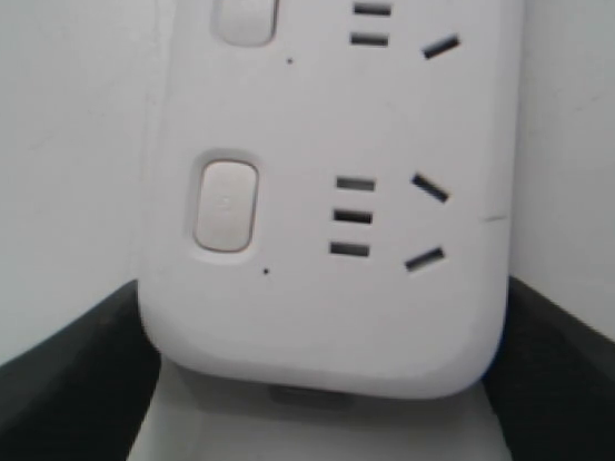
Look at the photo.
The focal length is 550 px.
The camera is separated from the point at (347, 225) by 9.6 centimetres.
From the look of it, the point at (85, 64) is 14.4 centimetres from the camera.
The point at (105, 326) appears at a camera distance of 9.4 centimetres.
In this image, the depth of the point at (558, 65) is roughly 13.4 centimetres.
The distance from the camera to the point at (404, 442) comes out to 13.0 centimetres.
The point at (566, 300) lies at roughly 13.0 centimetres from the camera.
